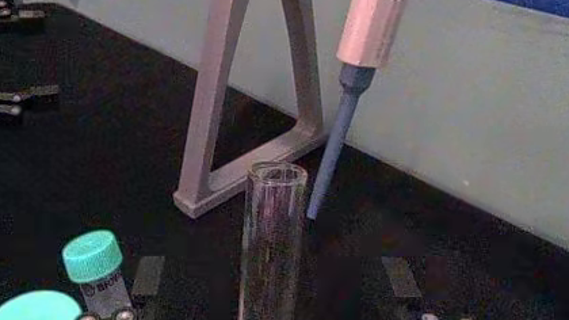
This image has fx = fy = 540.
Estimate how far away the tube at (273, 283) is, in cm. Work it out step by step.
Real size ≈ 1.7 cm
Endpoints: (240, 280), (296, 285)
Apparent size = sqrt((296 - 240)^2 + (285 - 280)^2) = 56 px
Distance = focal length * real size / apparent size = 540 * 1.7 / 56 = 16.4 cm
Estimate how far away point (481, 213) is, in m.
0.42
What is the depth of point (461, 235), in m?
0.40
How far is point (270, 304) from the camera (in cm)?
16.2
